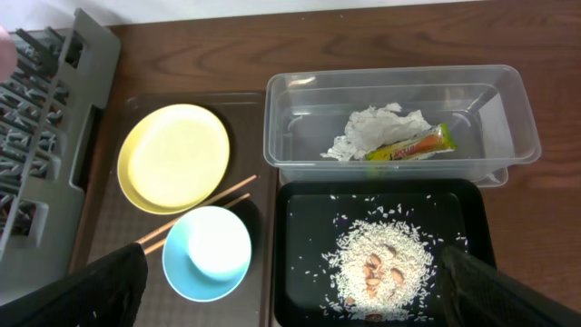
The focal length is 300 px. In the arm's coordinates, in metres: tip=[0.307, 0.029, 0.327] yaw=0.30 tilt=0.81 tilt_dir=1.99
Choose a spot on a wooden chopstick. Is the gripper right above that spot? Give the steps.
Wooden chopstick: at (234, 201)
Going straight down, the gripper lands at: (318, 275)
Offset right in the image ≈ -0.124 m
Offset up in the image ≈ 0.106 m
Image right, in the arm's axes = (cos(yaw), sin(yaw)) = (cos(0.30), sin(0.30)) = (0.955, 0.296)
Image up, in the arm's axes = (-sin(yaw), cos(yaw)) = (-0.296, 0.955)
Move = offset right · image right + offset up · image up = -0.124 · (0.955, 0.296) + 0.106 · (-0.296, 0.955) = (-0.150, 0.065) m
Target = tip + move = (0.307, 0.029) + (-0.150, 0.065) = (0.157, 0.094) m
Length of the move = √((-0.150)² + 0.065²) = 0.163 m
Lined up (within 0.02 m)? 0.163 ≥ 0.02, so no
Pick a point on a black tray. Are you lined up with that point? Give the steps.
Black tray: at (307, 232)
Going straight down, the gripper lands at: (318, 275)
Offset right in the image ≈ -0.015 m
Offset up in the image ≈ 0.058 m
Image right, in the arm's axes = (cos(yaw), sin(yaw)) = (cos(0.30), sin(0.30)) = (0.955, 0.296)
Image up, in the arm's axes = (-sin(yaw), cos(yaw)) = (-0.296, 0.955)
Move = offset right · image right + offset up · image up = -0.015 · (0.955, 0.296) + 0.058 · (-0.296, 0.955) = (-0.031, 0.051) m
Target = tip + move = (0.307, 0.029) + (-0.031, 0.051) = (0.276, 0.080) m
Length of the move = √((-0.031)² + 0.051²) = 0.060 m
Lined up (within 0.02 m)? 0.060 ≥ 0.02, so no
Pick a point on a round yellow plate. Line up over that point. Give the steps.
Round yellow plate: at (174, 153)
Going straight down, the gripper lands at: (318, 275)
Offset right in the image ≈ -0.232 m
Offset up in the image ≈ 0.187 m
Image right, in the arm's axes = (cos(yaw), sin(yaw)) = (cos(0.30), sin(0.30)) = (0.955, 0.296)
Image up, in the arm's axes = (-sin(yaw), cos(yaw)) = (-0.296, 0.955)
Move = offset right · image right + offset up · image up = -0.232 · (0.955, 0.296) + 0.187 · (-0.296, 0.955) = (-0.277, 0.110) m
Target = tip + move = (0.307, 0.029) + (-0.277, 0.110) = (0.030, 0.139) m
Length of the move = √((-0.277)² + 0.110²) = 0.298 m
Lined up already (within 0.02 m)? 0.298 ≥ 0.02, so no
